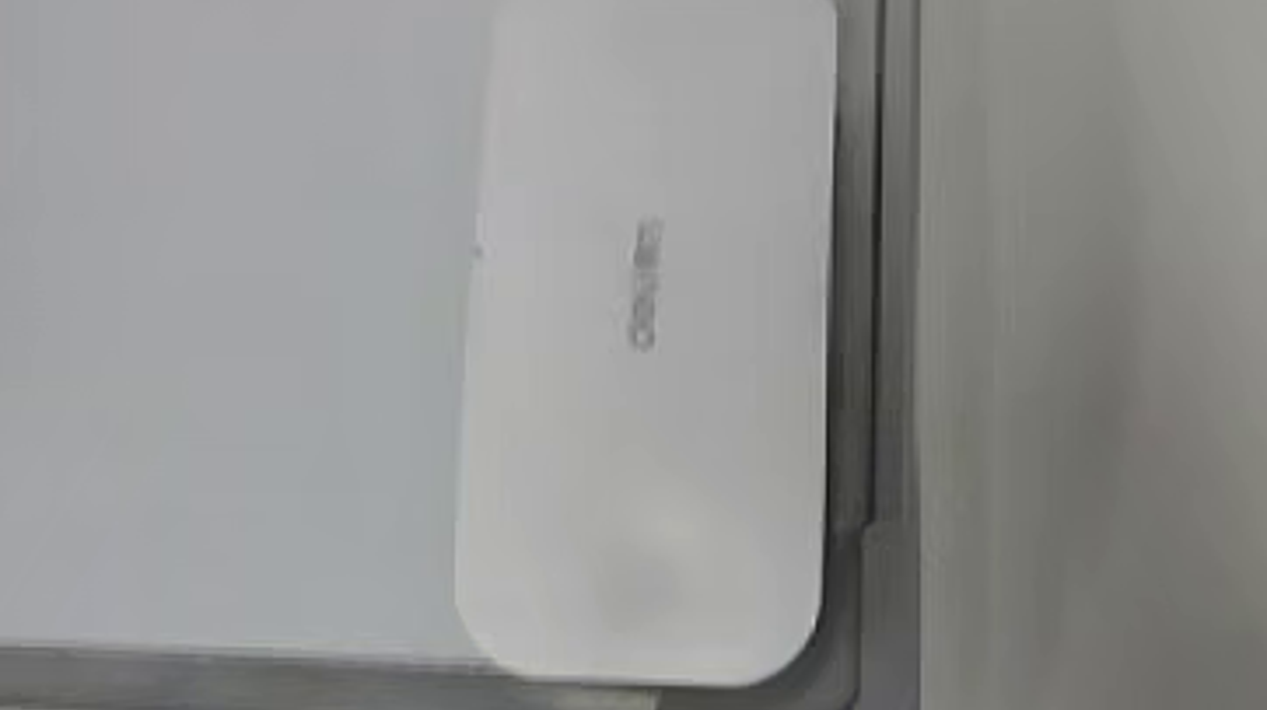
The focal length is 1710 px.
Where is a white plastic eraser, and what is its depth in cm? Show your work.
Pixel: (649, 306)
Opposite edges: (466, 319), (826, 328)
Apparent span = √((826 − 466)² + (328 − 319)²) = 360 px
Real span ≈ 6.5 cm
Depth = focal length × real span / apparent span = 1710 × 6.5 / 360 = 30.9 cm
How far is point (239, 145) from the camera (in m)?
0.346
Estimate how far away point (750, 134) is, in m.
0.308
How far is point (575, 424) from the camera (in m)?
0.296
